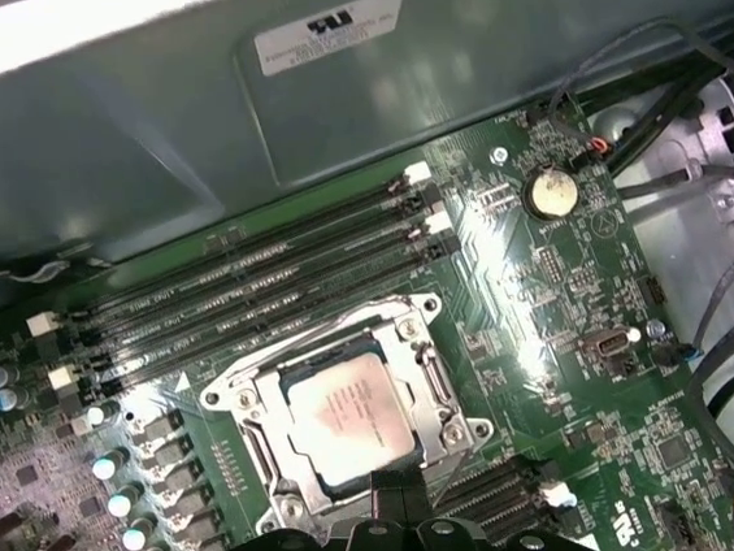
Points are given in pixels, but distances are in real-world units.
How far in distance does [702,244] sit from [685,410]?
0.256ft

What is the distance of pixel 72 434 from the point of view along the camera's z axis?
195 mm

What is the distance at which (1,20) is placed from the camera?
0.058m

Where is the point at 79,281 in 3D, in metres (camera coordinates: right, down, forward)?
(-0.111, 0.002, 0.198)

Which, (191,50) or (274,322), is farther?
(274,322)

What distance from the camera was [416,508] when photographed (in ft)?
0.417

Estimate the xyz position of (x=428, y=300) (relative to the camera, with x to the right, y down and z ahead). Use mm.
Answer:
(25, 11, 212)

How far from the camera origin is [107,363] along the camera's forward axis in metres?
0.194

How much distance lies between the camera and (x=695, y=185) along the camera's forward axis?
0.794ft

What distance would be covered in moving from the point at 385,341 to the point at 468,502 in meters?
0.074

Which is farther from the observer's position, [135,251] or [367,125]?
[135,251]

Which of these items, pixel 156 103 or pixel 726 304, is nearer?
pixel 156 103

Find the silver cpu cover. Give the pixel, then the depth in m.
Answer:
(439,389), 0.204 m

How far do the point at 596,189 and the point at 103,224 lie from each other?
193 mm

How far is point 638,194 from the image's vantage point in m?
0.238

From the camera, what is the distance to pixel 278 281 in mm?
203

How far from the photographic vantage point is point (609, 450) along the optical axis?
21.5 centimetres

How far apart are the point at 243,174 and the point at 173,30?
86 mm
